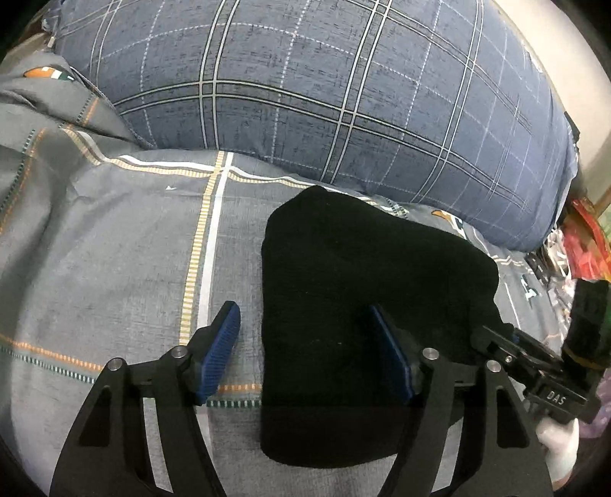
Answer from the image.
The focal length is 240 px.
Depth comparison between the surface at (196, 241) and the surface at (174, 275): which is farther? Answer in a sentence. I think the surface at (196, 241).
Need depth of the black pants at (355, 291) from the camera. Tell me briefly. 4.5 in, roughly.
Find a grey bedsheet and give the pixel. (126, 245)
The blue plaid pillow at (325, 96): less than 6.5 in from camera? Yes or no? no
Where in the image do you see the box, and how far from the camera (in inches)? I don't see any box in this image.
